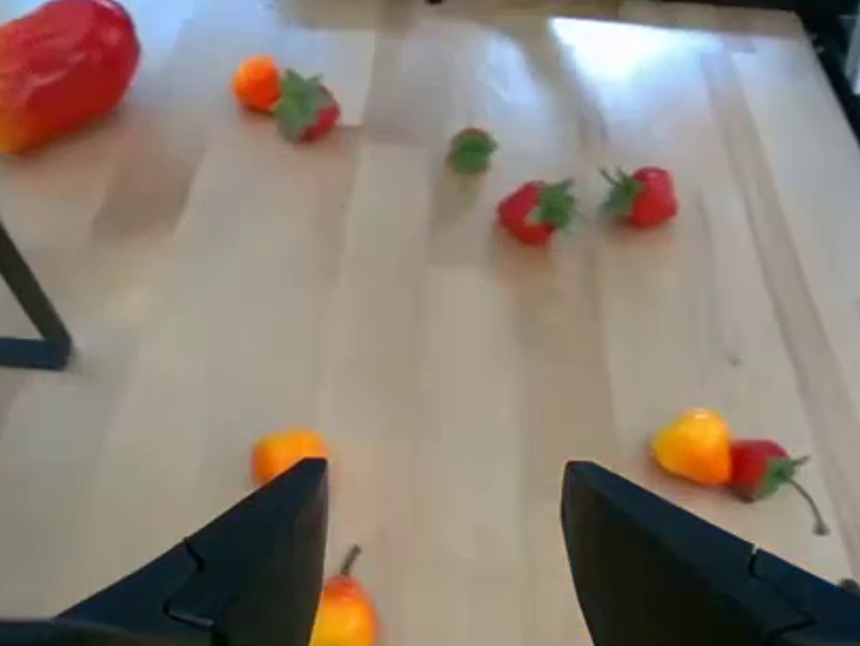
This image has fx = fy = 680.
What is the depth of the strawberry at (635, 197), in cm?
36.5
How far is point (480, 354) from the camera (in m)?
0.340
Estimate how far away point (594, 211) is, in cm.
40.1
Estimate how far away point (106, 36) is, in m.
0.405
